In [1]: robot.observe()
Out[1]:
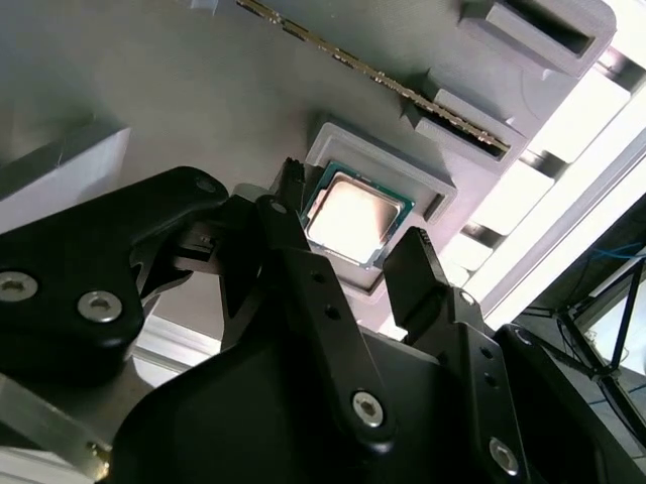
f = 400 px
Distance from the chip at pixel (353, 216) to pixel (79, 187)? 10.2 centimeters
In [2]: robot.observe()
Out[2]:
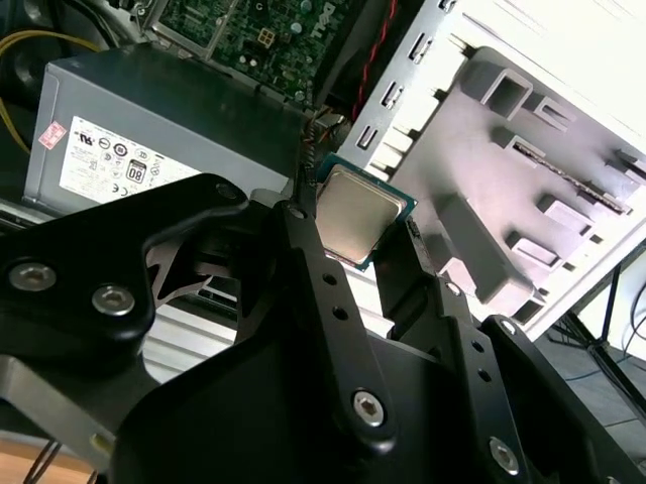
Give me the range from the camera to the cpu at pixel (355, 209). 14.5 centimeters
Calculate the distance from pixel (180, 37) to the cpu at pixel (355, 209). 22.5 centimeters
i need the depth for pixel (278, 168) 21.7 centimeters
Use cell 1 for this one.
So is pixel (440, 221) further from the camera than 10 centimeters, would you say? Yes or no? yes
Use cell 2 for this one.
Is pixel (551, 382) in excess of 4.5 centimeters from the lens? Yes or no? yes
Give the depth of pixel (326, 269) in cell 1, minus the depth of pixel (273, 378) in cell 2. 2.4 centimeters
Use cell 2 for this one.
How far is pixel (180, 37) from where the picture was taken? 28.5 centimeters
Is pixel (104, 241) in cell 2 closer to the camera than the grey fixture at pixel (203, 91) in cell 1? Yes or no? yes
